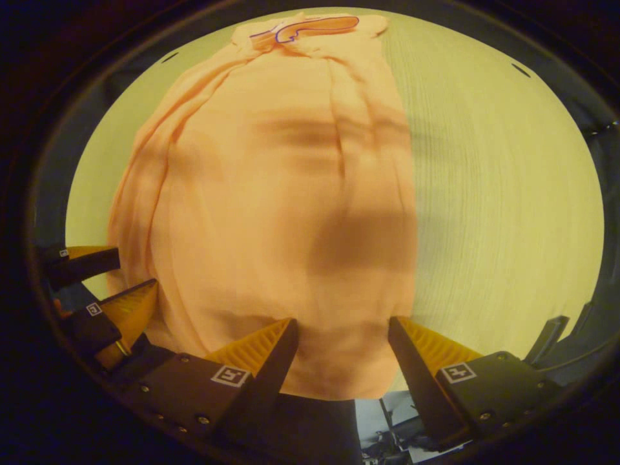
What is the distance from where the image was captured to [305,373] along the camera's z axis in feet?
0.431

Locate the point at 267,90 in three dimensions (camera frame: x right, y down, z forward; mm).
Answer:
(-44, -139, 138)

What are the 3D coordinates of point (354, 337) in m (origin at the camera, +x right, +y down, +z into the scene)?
(0.029, 0.084, 0.126)

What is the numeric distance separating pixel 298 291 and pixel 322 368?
7.8 cm

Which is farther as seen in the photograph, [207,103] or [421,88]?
[207,103]

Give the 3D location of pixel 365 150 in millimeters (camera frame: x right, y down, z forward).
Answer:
(35, -62, 124)

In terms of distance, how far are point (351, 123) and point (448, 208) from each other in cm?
9.7

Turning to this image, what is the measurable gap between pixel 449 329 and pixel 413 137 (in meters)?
0.169

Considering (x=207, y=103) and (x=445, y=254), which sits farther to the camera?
(x=207, y=103)

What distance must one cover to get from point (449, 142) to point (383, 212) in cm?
8.8

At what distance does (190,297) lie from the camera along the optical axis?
141mm

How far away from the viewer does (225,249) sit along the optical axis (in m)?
0.137

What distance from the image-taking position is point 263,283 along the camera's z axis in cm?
13.3

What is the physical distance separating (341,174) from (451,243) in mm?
92

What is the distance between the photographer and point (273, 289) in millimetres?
132

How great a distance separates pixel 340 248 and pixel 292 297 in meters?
0.048

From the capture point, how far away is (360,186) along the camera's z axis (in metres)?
0.125

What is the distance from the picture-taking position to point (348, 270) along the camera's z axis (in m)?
0.125

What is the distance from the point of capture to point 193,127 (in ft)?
0.469

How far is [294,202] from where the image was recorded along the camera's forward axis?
0.130 m
